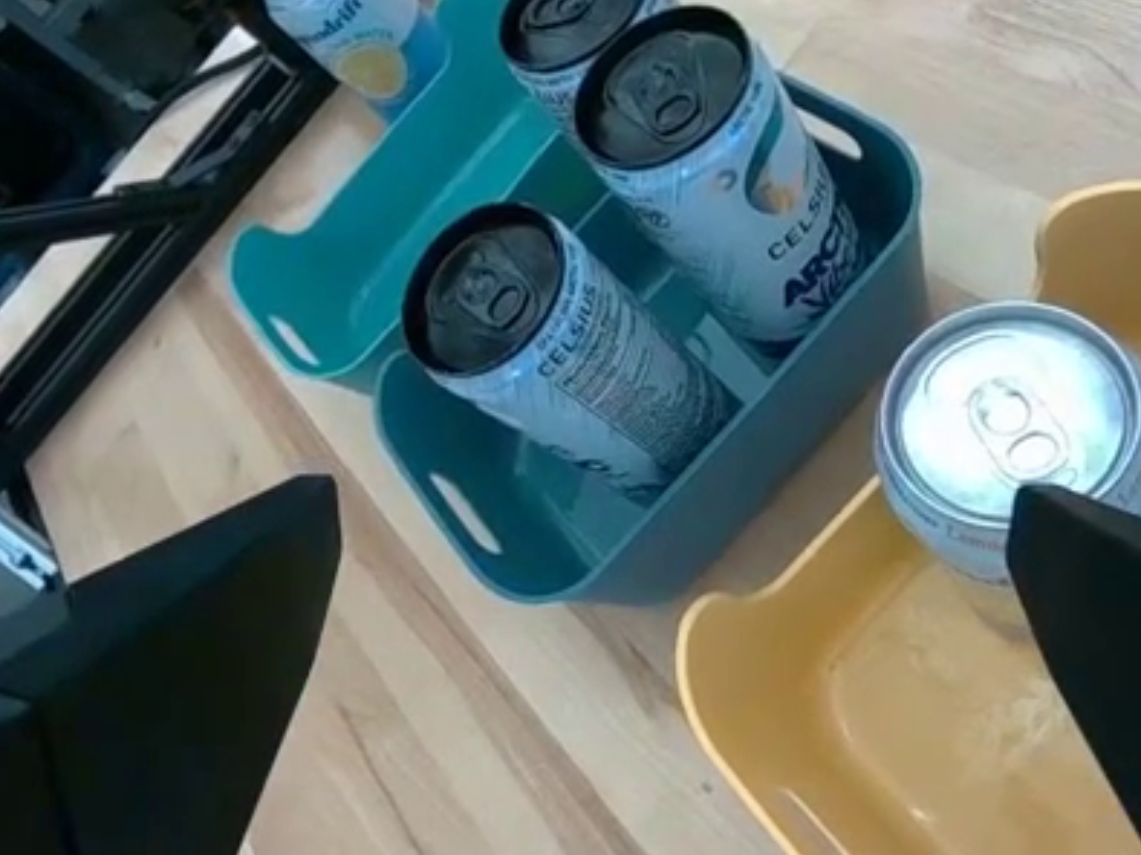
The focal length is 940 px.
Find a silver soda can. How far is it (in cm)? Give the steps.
Location: (538, 339)
Edge pixels: (496, 417), (625, 288)
Size in pixels = √((625 - 496)² + (417 - 288)²) = 182 px
Actual size ≈ 5.2 cm
Distance from the camera = focal length × actual size / size in pixels = 940 × 5.2 / 182 = 26.9 cm
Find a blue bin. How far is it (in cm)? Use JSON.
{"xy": [564, 541], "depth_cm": 39.1}
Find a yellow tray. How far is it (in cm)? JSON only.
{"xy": [885, 726], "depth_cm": 30.4}
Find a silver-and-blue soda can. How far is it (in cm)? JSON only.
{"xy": [345, 7], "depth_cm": 49.8}
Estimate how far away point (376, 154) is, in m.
0.505
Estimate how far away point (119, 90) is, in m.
2.647
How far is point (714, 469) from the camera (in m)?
0.302
